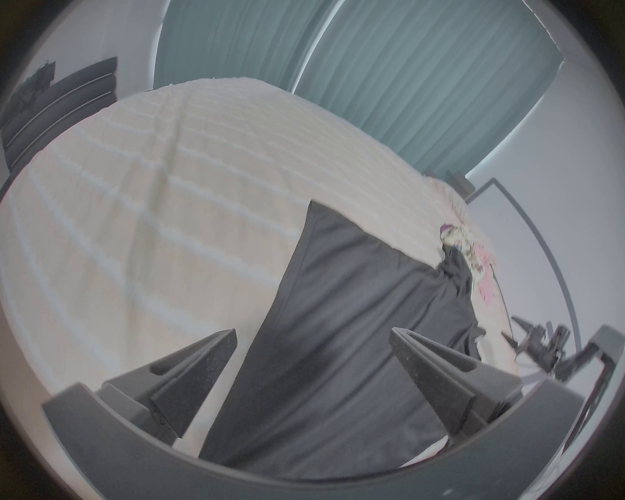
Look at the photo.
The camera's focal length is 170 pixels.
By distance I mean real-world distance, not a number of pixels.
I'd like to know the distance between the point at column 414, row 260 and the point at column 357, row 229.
Roughly 16.7cm

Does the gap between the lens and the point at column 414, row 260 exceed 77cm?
No

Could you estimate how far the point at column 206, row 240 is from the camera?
Roughly 18.0cm

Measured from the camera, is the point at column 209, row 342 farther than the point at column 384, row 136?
No

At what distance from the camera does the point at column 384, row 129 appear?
Roughly 118.6cm

